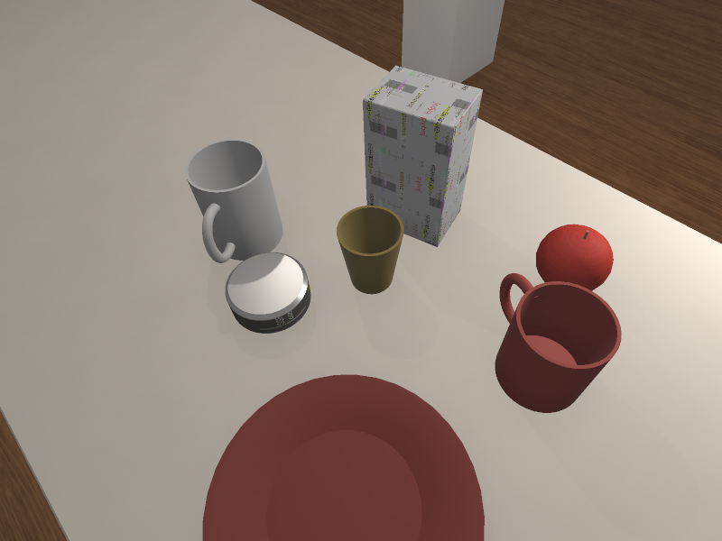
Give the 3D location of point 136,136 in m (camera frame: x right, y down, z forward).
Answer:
(-0.327, -0.195, 0.696)

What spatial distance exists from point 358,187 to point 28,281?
1.314 ft

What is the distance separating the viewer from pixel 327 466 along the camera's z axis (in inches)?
16.05

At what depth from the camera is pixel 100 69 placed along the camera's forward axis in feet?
2.65

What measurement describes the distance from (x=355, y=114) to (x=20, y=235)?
46.7cm

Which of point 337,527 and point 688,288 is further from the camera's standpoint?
point 688,288

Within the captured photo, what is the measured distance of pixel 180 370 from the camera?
1.545 ft

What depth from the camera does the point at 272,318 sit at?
46.6cm

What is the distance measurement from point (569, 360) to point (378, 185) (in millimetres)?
264

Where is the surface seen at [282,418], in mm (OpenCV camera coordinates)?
(-69, 132, 425)

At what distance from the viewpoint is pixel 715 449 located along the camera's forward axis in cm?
40.8

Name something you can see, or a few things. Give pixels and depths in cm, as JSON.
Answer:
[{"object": "cup", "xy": [370, 238], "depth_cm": 51.5}, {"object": "can", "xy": [268, 292], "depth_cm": 48.0}, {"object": "mug", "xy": [559, 334], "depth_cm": 45.9}, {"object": "box", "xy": [419, 149], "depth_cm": 45.7}]

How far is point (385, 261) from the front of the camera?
18.24 inches

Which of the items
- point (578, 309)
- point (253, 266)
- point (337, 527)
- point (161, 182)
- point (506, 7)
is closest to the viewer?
point (337, 527)

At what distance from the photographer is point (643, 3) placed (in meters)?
2.31

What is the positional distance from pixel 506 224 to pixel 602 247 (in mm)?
127

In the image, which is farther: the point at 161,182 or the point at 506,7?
the point at 506,7

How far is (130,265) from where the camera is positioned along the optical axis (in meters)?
0.55
